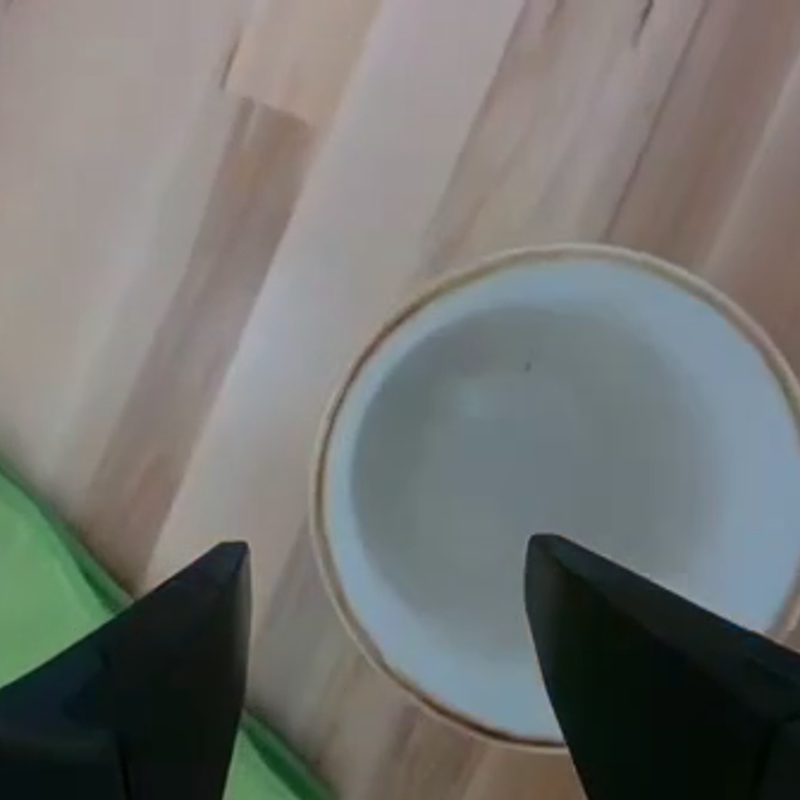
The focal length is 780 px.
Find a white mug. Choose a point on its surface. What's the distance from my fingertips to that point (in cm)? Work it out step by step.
Where the fingertips would meet: pixel (385, 573), depth ≈ 11.0 cm
White mug: pixel (569, 402), depth ≈ 25.6 cm
Forward = object depth - fingertip depth = 25.6 - 11.0 = 14.6 cm
Right of the fingertips ≈ 7.5 cm
Down from the fingertips ≈ -3.1 cm
Total distance = √(forward² + right² + down²) = √(14.6² + 7.5² + (-3.1)²) = 16.7 cm
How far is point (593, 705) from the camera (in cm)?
8.6
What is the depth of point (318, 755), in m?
0.267
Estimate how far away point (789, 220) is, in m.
0.250
